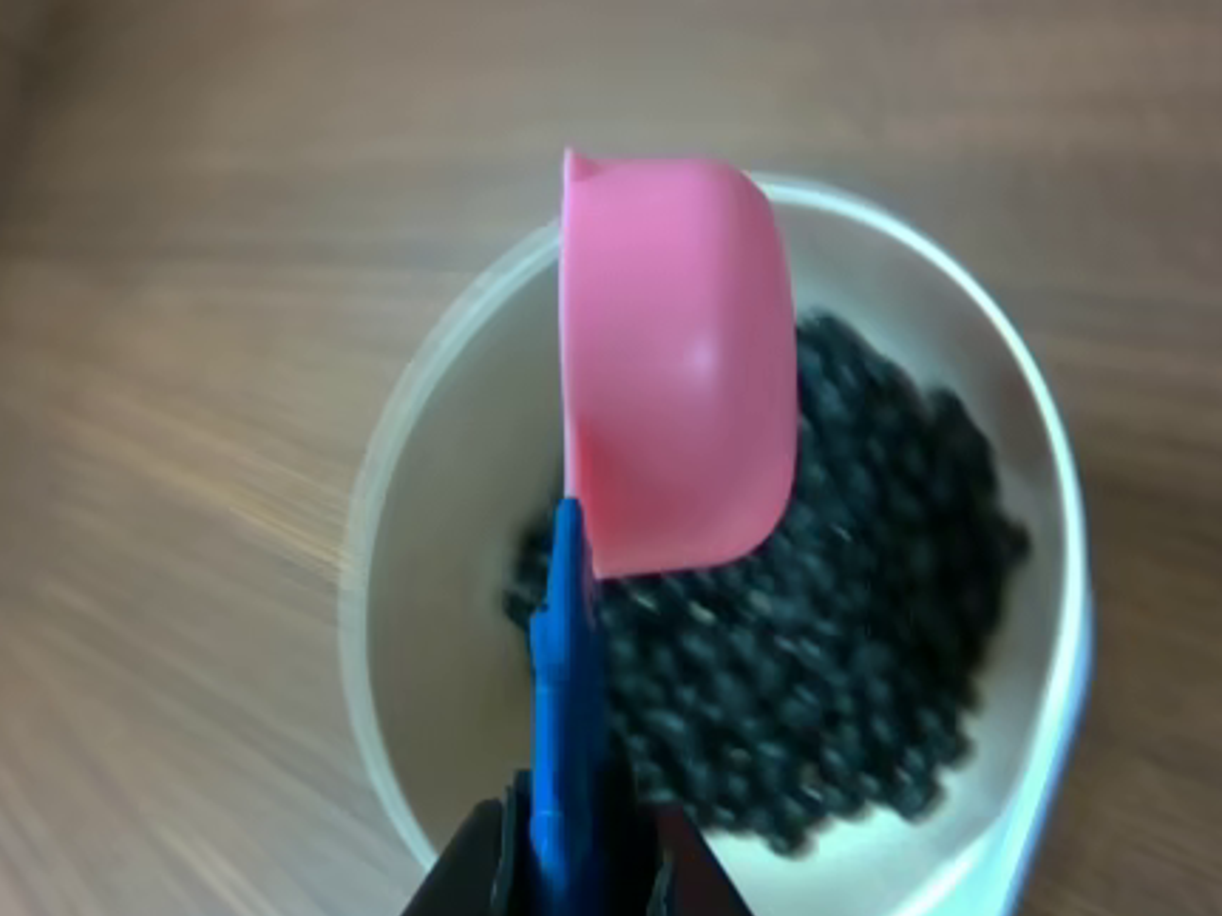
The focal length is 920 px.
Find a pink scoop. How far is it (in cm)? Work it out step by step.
Pixel: (679, 296)
Endpoints: (670, 158), (687, 569)
Span in pixels = √((687 - 670)² + (569 - 158)²) = 411 px
Actual span ≈ 7.0 cm
Depth = focal length · actual span / span in pixels = 920 · 7.0 / 411 = 15.7 cm
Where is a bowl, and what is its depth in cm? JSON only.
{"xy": [463, 458], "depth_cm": 25.2}
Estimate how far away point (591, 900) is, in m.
0.08
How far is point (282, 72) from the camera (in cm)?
51.4
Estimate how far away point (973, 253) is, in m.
0.27
